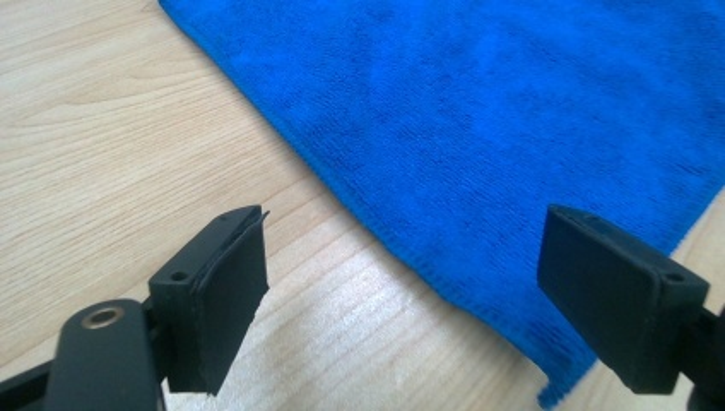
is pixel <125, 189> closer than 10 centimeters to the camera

No

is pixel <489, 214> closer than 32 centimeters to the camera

Yes

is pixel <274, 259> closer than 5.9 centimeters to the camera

No

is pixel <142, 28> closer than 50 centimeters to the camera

Yes

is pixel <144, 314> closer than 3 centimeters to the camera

No

